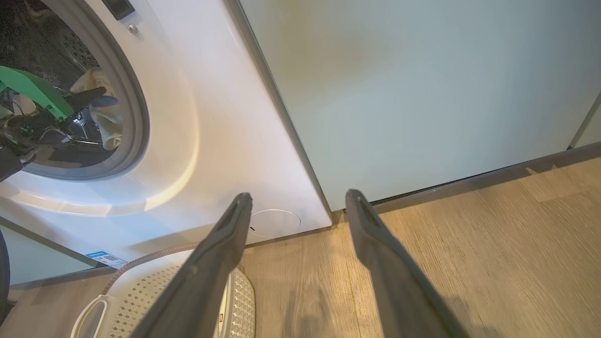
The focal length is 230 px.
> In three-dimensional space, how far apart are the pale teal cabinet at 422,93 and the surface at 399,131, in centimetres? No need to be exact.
~6 centimetres.
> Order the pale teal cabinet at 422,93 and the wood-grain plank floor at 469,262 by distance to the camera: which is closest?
The pale teal cabinet.
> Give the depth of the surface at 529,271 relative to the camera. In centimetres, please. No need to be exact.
~34 centimetres.
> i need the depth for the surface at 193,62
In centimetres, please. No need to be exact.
~23 centimetres.
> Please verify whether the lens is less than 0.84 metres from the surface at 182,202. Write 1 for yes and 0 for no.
1
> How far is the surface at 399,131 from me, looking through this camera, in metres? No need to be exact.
~0.31 metres.
